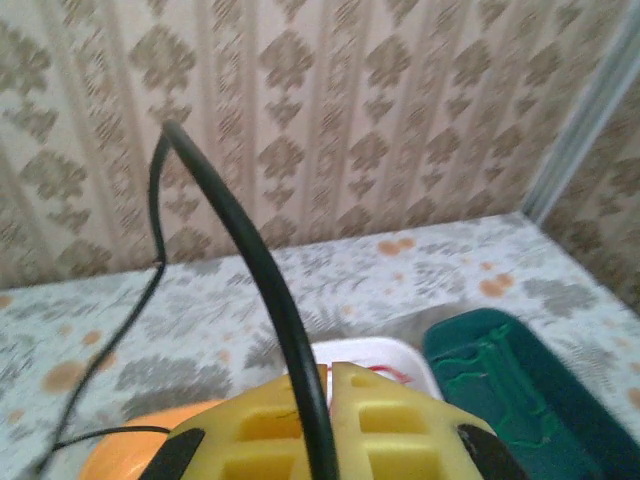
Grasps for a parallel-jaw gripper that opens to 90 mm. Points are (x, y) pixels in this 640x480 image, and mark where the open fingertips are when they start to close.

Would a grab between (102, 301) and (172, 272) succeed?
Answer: Yes

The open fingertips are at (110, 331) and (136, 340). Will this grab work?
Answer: Yes

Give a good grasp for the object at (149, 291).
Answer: [[112, 332], [134, 339]]

